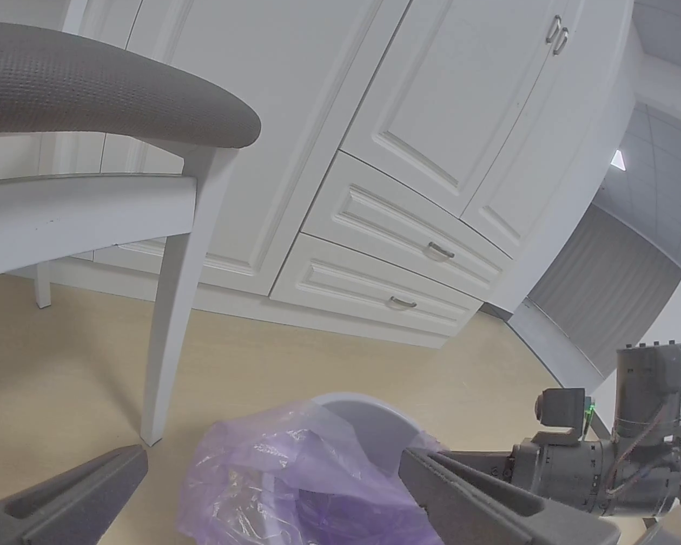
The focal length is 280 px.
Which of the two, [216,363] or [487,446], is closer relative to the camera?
[216,363]

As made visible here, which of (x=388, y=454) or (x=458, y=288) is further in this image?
(x=458, y=288)

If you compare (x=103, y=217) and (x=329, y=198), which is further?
(x=329, y=198)

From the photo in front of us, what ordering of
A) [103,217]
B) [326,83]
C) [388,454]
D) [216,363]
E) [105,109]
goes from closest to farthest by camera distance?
[105,109]
[103,217]
[388,454]
[326,83]
[216,363]

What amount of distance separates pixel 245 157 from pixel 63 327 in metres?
0.475

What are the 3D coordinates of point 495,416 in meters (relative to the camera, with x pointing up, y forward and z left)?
(-0.500, 0.922, -0.599)

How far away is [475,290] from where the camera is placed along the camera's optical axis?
3.161 feet

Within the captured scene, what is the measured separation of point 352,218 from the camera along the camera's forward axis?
622 mm

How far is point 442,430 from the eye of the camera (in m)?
0.697

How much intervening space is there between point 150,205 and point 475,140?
718 mm

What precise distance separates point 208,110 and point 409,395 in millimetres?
813

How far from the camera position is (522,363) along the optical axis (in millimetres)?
1711

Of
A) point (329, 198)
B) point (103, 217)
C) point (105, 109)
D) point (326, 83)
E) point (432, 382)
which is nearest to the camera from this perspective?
point (105, 109)

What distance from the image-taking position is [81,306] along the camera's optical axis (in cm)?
41.2

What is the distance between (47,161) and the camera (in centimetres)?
26.1

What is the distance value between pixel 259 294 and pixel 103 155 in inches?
17.33

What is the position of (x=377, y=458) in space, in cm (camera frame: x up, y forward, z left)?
(-20.8, 28.2, -5.2)

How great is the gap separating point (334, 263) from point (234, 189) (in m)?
0.288

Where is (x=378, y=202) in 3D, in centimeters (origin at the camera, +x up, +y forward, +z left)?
(15.2, 62.4, -8.6)

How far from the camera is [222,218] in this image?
51.3 centimetres

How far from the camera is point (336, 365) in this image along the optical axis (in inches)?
27.90

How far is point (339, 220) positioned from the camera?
61.2cm

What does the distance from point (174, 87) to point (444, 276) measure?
2.793 ft
